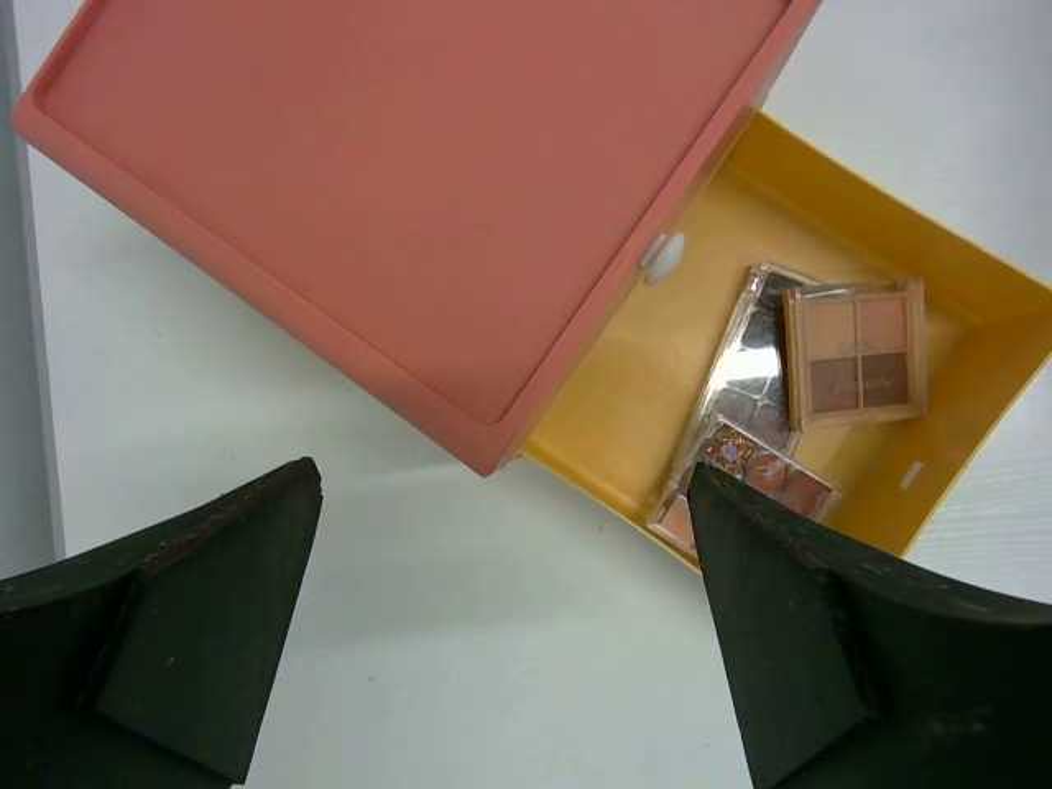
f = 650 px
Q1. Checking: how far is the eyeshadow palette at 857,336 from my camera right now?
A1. Roughly 311 millimetres

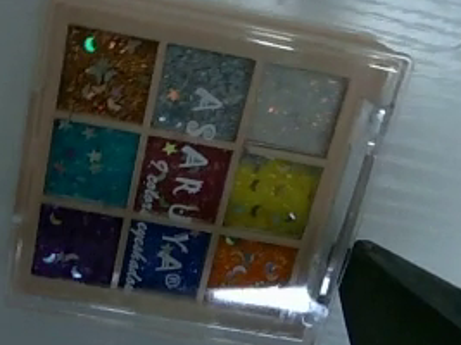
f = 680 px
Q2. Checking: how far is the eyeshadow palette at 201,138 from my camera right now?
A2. Roughly 142 millimetres

